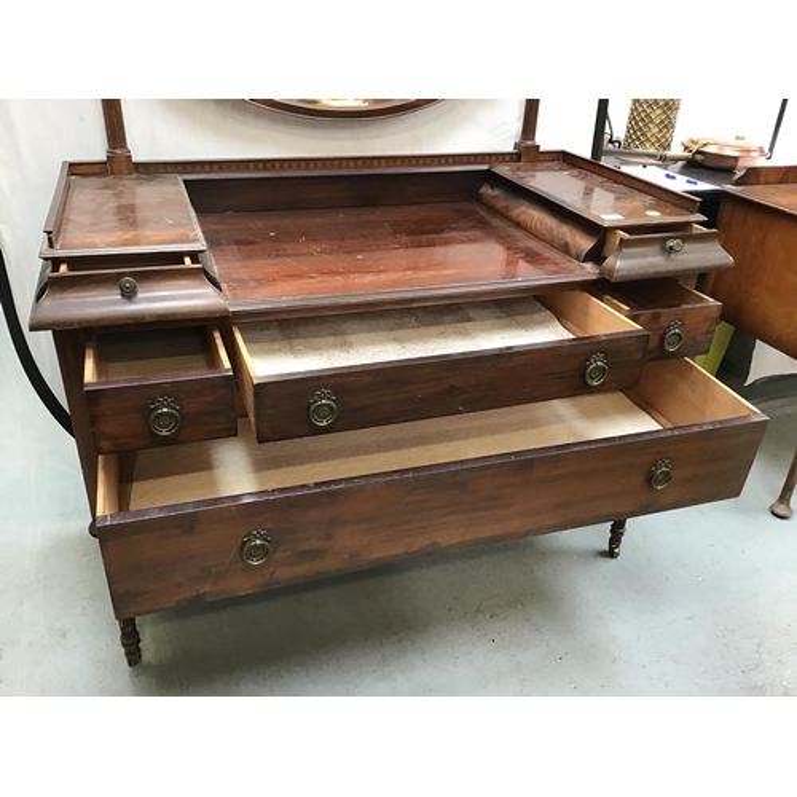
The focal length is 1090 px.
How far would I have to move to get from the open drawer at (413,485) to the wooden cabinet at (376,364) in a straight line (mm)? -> 214 mm
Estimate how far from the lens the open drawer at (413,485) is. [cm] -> 185.6 cm
